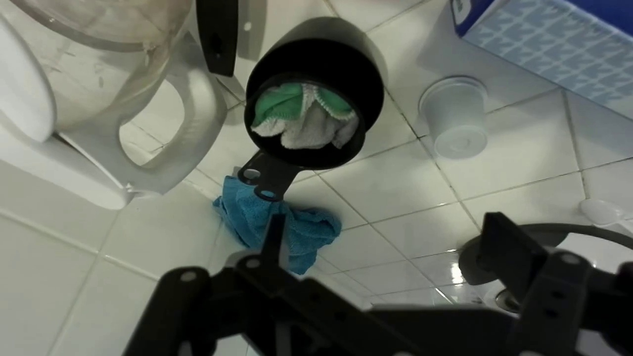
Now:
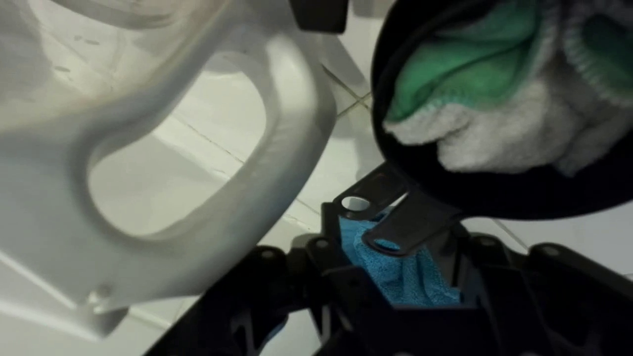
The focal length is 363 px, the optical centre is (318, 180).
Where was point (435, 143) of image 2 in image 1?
[279, 135]
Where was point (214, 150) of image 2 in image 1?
[130, 130]
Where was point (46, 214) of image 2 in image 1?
[112, 154]
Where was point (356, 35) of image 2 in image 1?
[240, 69]
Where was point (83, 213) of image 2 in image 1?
[123, 155]
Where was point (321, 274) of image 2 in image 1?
on the gripper
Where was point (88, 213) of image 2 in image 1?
[124, 156]
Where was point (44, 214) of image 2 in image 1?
[111, 154]
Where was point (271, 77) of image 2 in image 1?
[191, 92]
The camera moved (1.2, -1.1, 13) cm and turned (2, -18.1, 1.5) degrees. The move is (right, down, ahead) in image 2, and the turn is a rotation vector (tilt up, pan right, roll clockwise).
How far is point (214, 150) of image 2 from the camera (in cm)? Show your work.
Match in image 1: (130, 130)
Lens distortion: small
Corrected for the turn = (130, 130) rotated by (-2, 18.1, -1.5) degrees = (258, 150)
Disparity in x = 258 - 214 = 44 px
Pixels from centre = 258 - 318 = -60 px
Depth = (focal length * move right - pixels from centre * move ahead) / disparity = (363 * 1.2 - (-60) * 13) / 44 = (435.6 - (-780)) / 44 = 1215.6 / 44 = 27.6 cm
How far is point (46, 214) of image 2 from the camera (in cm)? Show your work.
Match in image 1: (112, 154)
Lens distortion: small
Corrected for the turn = (112, 154) rotated by (-2, 18.1, -1.5) degrees = (244, 172)
Disparity in x = 244 - 46 = 198 px
Pixels from centre = 244 - 318 = -74 px
Depth = (focal length * move right - pixels from centre * move ahead) / disparity = (363 * 1.2 - (-74) * 13) / 198 = (435.6 - (-962)) / 198 = 1397.6 / 198 = 7.1 cm
